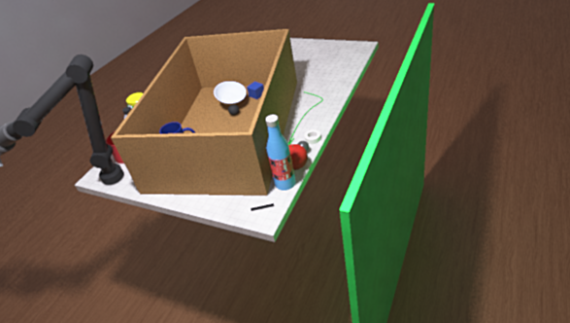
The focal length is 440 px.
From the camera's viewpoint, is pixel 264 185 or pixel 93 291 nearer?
pixel 264 185

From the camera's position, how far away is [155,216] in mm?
2382

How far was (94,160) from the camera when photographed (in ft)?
4.318

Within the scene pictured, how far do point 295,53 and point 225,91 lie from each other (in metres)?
0.412

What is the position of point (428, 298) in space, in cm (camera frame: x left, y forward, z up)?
(-57.6, 179.4, -54.6)

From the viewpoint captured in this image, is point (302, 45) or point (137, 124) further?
point (302, 45)

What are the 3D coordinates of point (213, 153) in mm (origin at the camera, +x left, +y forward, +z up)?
(191, 1161, 22)

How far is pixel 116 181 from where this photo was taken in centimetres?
137.6

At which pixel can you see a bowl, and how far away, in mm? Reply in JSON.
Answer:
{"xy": [229, 92], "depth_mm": 1609}

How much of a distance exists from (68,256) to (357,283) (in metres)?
1.732

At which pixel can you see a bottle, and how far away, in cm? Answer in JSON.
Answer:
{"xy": [280, 156], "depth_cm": 116.1}

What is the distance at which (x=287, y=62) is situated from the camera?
4.963 feet

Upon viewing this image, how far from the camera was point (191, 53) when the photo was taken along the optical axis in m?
1.651

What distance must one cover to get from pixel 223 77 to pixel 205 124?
249mm

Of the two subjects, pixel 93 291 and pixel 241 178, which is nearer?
pixel 241 178

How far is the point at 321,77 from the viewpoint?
65.96 inches

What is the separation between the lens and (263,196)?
48.86 inches

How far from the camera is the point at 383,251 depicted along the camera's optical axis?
4.632 feet

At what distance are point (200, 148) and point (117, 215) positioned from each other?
1499 millimetres
